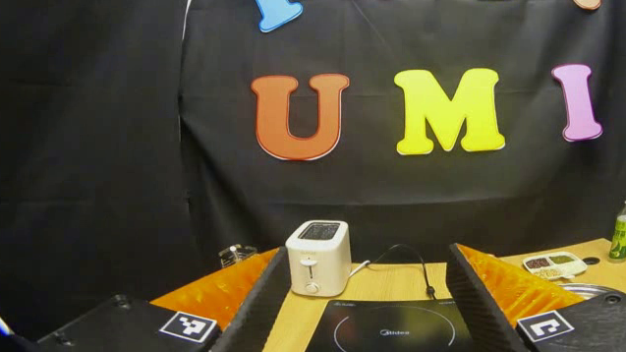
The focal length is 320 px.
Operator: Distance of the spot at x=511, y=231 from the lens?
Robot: around 33.4 inches
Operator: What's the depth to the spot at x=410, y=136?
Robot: around 36.1 inches
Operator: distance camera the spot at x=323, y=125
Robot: around 38.0 inches
